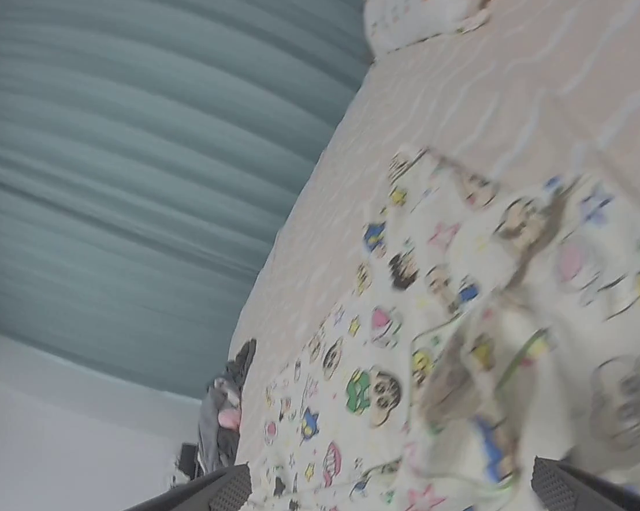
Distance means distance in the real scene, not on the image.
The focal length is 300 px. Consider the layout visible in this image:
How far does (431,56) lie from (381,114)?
164mm

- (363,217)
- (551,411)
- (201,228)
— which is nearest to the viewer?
(551,411)

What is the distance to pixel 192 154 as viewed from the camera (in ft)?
5.001

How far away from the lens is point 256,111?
4.725 feet

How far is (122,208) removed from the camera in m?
1.630

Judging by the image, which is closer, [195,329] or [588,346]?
[588,346]

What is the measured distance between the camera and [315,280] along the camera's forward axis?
587 millimetres

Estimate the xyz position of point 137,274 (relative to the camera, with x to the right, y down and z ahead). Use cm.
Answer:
(-118.0, 7.7, 184.5)

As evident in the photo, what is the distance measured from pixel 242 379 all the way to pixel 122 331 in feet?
5.554

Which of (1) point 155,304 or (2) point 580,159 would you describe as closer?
(2) point 580,159

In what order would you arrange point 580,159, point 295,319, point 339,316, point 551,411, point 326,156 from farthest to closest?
point 326,156 > point 295,319 > point 339,316 > point 580,159 > point 551,411

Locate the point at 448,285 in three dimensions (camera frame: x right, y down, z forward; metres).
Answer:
(0.097, 0.021, 0.214)

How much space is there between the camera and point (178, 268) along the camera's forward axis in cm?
184.5

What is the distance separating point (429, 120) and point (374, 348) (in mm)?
332

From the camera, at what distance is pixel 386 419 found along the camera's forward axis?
22.4cm

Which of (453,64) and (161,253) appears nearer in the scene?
(453,64)

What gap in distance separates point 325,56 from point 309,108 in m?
0.258

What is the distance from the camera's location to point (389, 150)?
501mm

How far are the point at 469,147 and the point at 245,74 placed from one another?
139.3 cm

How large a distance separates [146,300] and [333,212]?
5.948 ft

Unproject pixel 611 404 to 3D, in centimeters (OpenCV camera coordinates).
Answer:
(12.2, 5.8, 7.7)

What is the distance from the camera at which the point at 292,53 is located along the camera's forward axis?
1.330 metres

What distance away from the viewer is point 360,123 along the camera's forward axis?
81.2cm
